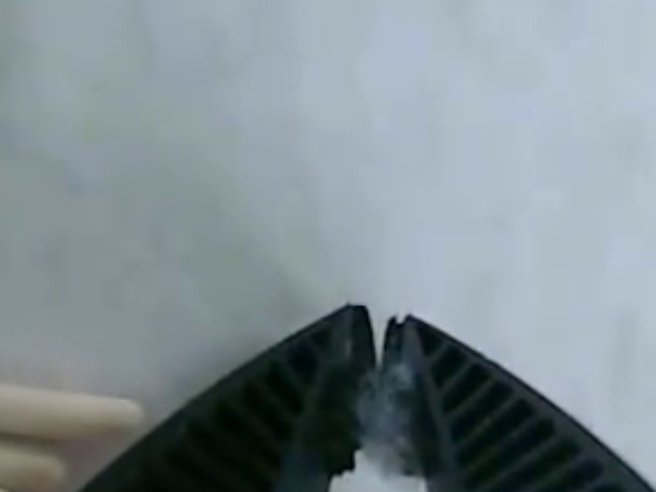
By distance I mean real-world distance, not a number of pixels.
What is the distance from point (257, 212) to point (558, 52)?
5.4 centimetres

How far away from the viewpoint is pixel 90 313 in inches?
6.00

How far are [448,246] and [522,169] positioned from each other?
17 millimetres

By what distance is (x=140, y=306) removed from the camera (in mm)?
153

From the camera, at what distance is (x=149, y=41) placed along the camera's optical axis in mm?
152

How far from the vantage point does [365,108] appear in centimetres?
15.7

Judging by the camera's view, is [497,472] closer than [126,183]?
Yes

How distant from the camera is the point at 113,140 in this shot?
0.152 metres

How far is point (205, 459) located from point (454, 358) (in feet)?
0.111

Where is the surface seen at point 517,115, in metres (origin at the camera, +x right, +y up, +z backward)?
(0.030, 0.021, -0.161)

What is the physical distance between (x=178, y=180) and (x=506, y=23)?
0.057 meters

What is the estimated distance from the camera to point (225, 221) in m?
0.155

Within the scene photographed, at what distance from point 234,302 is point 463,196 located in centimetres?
3.9

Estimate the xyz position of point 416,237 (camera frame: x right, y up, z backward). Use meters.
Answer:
(0.014, 0.001, -0.159)

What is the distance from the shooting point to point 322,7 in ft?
0.511

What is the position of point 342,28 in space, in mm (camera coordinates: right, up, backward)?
(2, 34, -156)

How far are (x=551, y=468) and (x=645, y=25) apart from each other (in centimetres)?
8.8

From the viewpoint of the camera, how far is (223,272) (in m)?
0.155

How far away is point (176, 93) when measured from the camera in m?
0.153

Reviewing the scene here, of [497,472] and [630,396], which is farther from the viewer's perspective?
[630,396]

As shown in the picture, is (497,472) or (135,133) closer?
(497,472)
